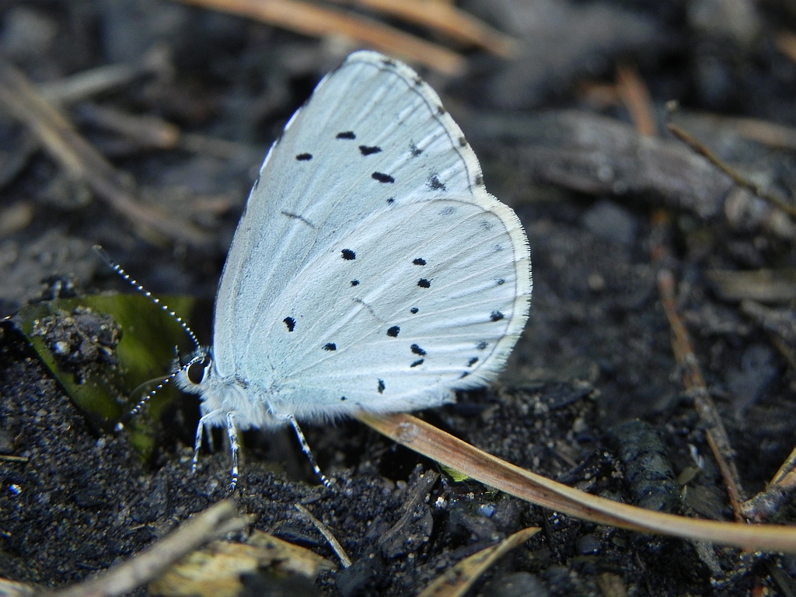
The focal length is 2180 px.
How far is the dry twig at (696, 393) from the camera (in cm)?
10.3
